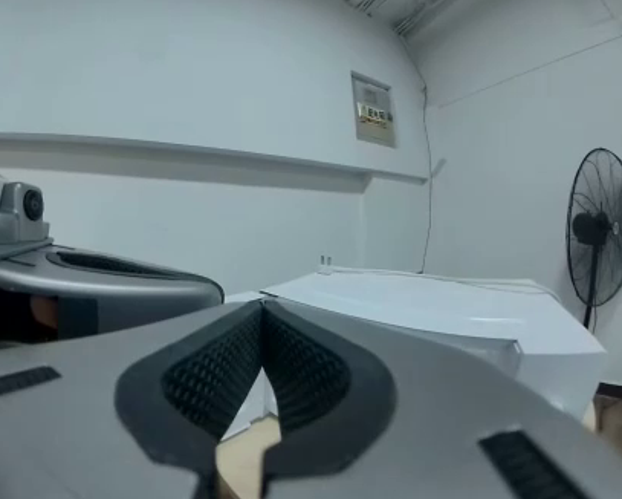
1. Distance of the spot at (228,0) from the lens?
The spot at (228,0) sits about 833 millimeters away.
2. Depth reading at the spot at (187,155)?
About 1044 millimeters.
3. Is the spot at (124,25) nearer the camera than the spot at (155,302), or is it the reverse?
Going with the spot at (155,302).
4. I'd like the distance from the camera to the spot at (453,143).
Roughly 1667 millimeters.
5. distance from the spot at (124,25) to the spot at (453,143)?
My estimate is 2438 millimeters.
